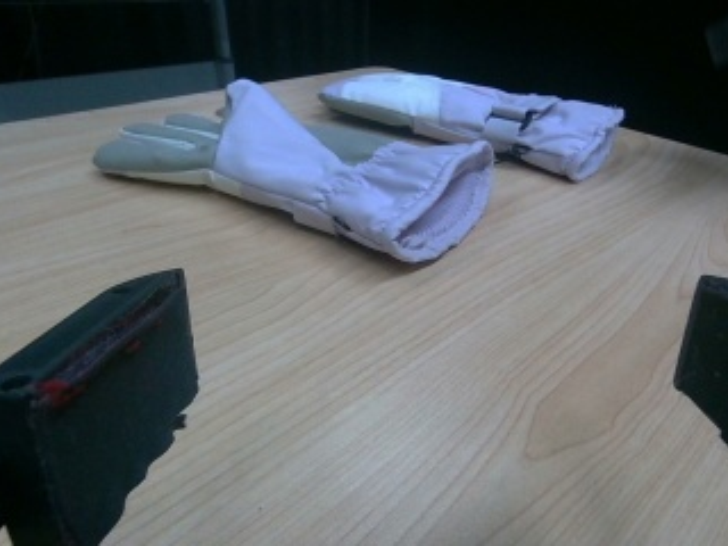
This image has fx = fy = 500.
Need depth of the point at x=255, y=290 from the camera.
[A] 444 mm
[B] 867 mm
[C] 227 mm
[C]
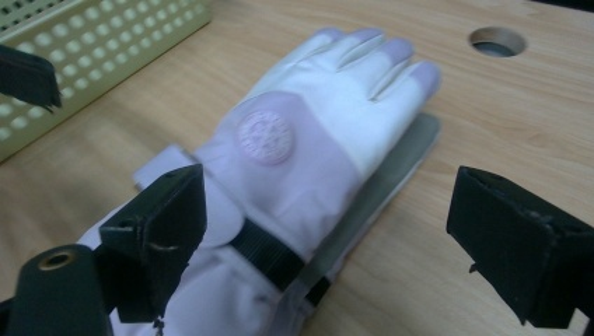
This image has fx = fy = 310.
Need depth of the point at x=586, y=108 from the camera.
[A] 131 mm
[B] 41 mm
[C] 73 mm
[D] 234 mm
[D]
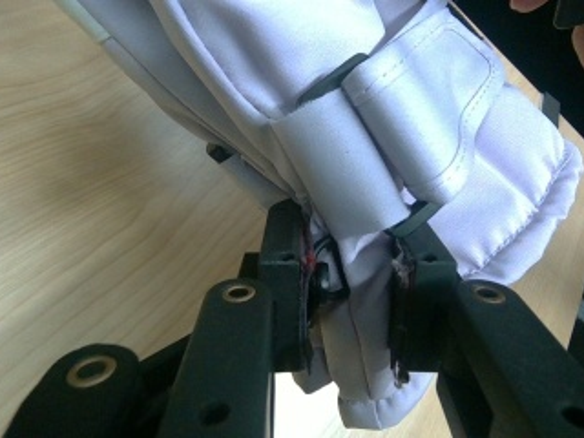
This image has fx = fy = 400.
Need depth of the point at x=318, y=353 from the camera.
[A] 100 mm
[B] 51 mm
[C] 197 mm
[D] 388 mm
[A]
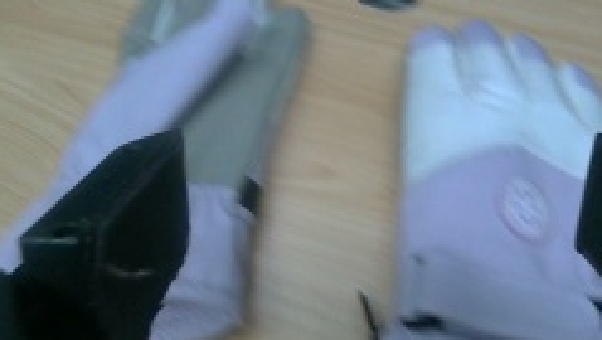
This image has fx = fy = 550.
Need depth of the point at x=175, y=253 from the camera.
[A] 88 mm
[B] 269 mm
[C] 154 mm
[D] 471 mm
[A]
